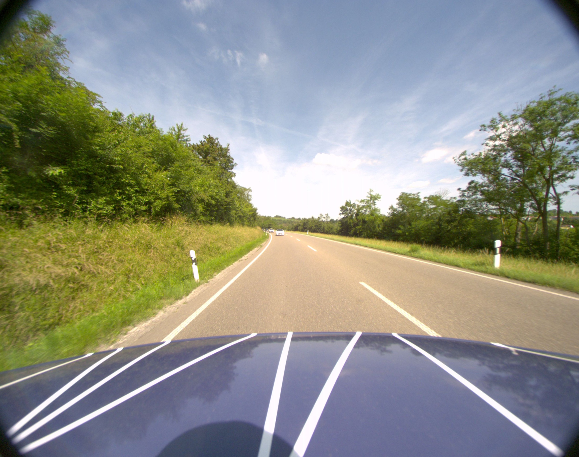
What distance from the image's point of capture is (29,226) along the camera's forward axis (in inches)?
220

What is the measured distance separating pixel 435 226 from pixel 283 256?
31135 mm

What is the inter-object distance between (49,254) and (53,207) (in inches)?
88.1

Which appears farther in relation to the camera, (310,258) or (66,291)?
(310,258)

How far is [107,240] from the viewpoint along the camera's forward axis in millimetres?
7046

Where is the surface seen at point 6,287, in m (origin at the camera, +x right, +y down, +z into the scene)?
(-5.13, 1.02, 3.68)

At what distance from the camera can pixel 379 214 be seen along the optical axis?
43.8 m

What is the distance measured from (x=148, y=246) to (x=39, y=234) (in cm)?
297

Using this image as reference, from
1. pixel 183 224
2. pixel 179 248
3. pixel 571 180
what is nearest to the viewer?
pixel 179 248

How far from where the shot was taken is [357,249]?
14986mm

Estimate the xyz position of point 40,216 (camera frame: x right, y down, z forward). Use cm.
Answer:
(-735, -41, 597)

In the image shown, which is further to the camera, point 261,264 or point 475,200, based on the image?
point 475,200

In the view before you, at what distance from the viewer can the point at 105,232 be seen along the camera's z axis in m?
7.64

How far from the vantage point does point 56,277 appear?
443 cm

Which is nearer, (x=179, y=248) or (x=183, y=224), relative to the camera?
(x=179, y=248)

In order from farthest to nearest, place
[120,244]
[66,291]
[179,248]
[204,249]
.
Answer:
[204,249]
[179,248]
[120,244]
[66,291]

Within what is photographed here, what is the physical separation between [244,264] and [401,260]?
305 inches

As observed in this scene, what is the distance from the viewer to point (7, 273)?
4.14 metres

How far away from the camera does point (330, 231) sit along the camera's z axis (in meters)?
78.6

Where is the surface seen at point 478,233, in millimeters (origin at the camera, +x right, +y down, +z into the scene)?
(24030, 286, 26013)

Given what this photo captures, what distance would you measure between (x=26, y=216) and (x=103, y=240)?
5.73ft

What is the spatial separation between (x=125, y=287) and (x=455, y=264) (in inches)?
431

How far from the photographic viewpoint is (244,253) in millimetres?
13287
